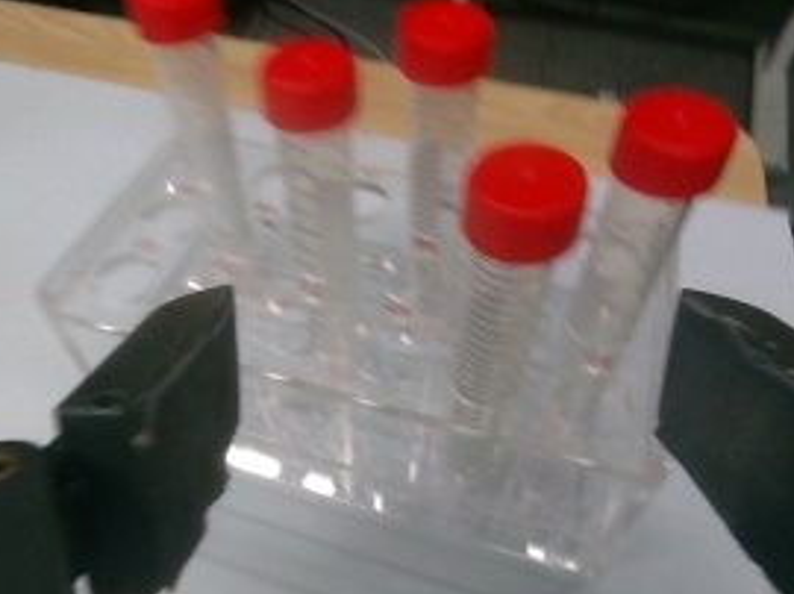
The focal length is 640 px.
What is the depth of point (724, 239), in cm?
27.4
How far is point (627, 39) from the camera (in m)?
1.58
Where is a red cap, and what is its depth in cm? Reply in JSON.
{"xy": [527, 180], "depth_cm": 10.5}
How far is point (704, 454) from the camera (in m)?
0.09
